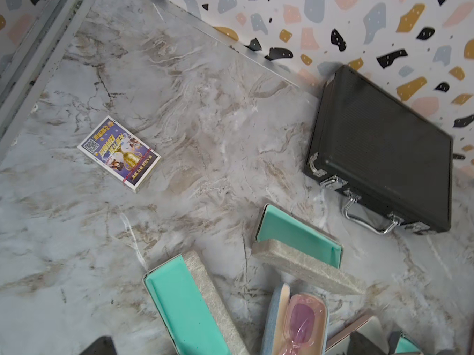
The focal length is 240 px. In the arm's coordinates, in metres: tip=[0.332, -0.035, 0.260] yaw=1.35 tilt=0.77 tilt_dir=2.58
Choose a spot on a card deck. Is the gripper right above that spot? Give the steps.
Card deck: pixel (118, 153)
Where the gripper would land: (175, 297)
Error right in the image ≈ -0.086 m
Error up in the image ≈ 0.177 m
Image right, in the arm's axes = (cos(yaw), sin(yaw)) = (cos(1.35), sin(1.35)) = (0.219, 0.976)
Image up, in the arm's axes = (-sin(yaw), cos(yaw)) = (-0.976, 0.219)
Move = error right × image right + error up × image up = -0.086 × (0.219, 0.976) + 0.177 × (-0.976, 0.219) = (-0.192, -0.045) m
Target = tip + move = (0.332, -0.035) + (-0.192, -0.045) = (0.140, -0.080) m
Distance to move = √((-0.192)² + (-0.045)²) = 0.197 m
Lined up (within 0.02 m)? 0.197 ≥ 0.02, so no
